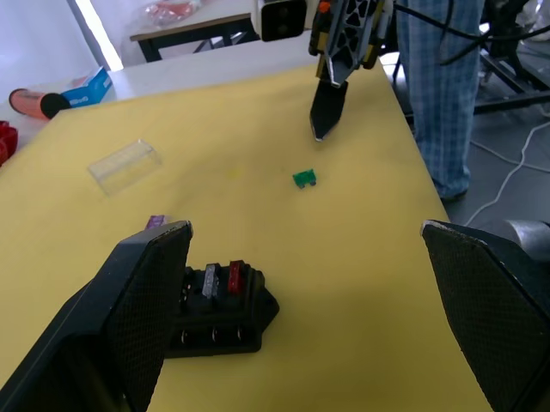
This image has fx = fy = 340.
| depth at the spot at pixel x=249, y=279 (inches) | 7.5 |
| the spot at pixel x=50, y=131 depth (inches) | 20.6 |
| d(the spot at pixel x=338, y=148, the spot at pixel x=249, y=279) (inches) | 6.6 |
| farthest of the spot at pixel x=466, y=127 and the spot at pixel x=508, y=336 | spot at pixel x=466, y=127 |
| the spot at pixel x=76, y=27 z distance from camera (inches) | 45.1 |
| farther object (the spot at pixel x=338, y=148 | the spot at pixel x=114, y=89) | spot at pixel x=114, y=89 |
